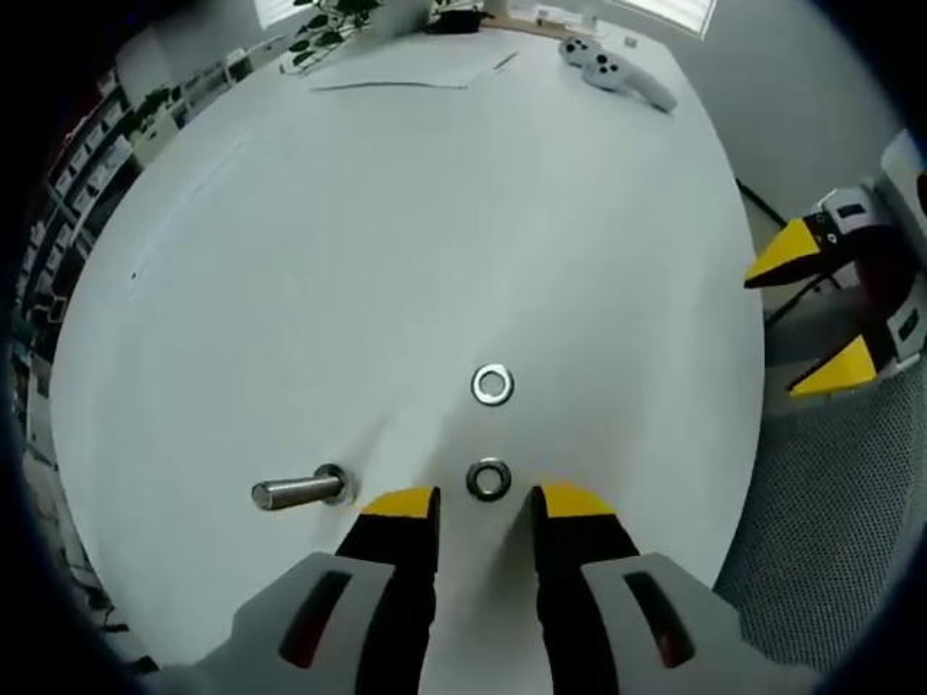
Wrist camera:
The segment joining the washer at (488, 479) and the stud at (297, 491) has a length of three inches.
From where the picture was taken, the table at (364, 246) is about six inches away.
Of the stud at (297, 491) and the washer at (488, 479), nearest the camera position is the stud.
